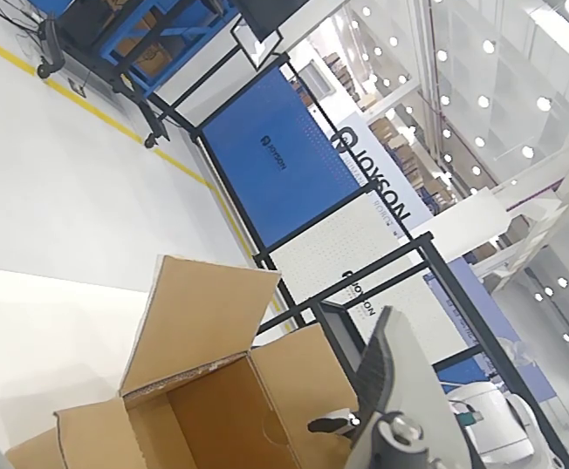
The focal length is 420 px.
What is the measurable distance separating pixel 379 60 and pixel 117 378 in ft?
21.560

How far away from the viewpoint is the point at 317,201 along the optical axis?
3.598 meters

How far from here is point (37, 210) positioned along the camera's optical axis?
158.6cm

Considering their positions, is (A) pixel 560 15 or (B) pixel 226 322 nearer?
(B) pixel 226 322

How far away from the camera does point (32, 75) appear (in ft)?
7.087

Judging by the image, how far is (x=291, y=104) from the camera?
3.835 m

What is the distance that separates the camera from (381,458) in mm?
82

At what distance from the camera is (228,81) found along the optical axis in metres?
3.899

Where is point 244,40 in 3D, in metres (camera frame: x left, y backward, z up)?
(0.310, -3.402, 1.477)

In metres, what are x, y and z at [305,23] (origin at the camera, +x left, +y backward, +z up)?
(-0.148, -3.756, 1.708)

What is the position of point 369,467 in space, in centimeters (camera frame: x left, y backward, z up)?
(-1.7, -8.3, -4.6)

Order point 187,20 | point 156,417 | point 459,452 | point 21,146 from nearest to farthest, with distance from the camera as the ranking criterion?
point 459,452, point 156,417, point 21,146, point 187,20

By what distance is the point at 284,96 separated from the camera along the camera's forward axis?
3.872 meters

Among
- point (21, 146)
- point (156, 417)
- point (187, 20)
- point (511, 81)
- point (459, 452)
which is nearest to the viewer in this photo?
point (459, 452)

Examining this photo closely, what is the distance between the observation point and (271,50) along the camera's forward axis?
140.80 inches

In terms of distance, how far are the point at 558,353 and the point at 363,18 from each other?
531.6 cm

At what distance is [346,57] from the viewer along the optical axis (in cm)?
621.6

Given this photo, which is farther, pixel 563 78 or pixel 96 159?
pixel 563 78

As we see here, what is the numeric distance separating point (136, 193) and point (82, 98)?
0.737 meters

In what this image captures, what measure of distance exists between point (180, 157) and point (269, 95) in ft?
3.262

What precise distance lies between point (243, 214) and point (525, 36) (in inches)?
146.62

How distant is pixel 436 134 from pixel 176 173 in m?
4.518
